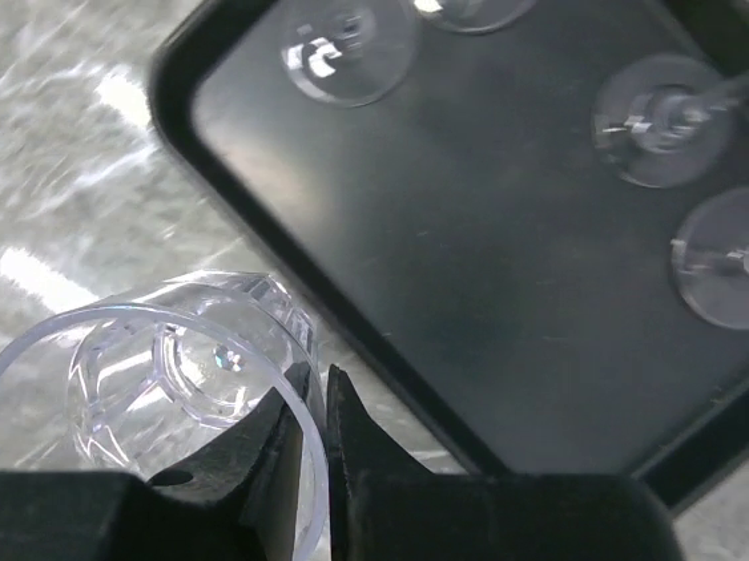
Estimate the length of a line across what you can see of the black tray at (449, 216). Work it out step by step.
Actual size ≈ 20.9 cm
Edge pixels: (449, 33), (449, 447)
Size in the image = 447 - 33 = 414 px
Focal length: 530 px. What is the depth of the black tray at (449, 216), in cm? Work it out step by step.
Depth = focal length × actual size / size in the image = 530 × 20.9 / 414 = 26.8 cm
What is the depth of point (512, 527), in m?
0.03
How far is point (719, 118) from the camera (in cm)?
25.7
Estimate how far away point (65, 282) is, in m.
0.29
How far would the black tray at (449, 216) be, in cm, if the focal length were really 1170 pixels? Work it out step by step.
Depth = focal length × actual size / size in the image = 1170 × 20.9 / 414 = 59.1 cm
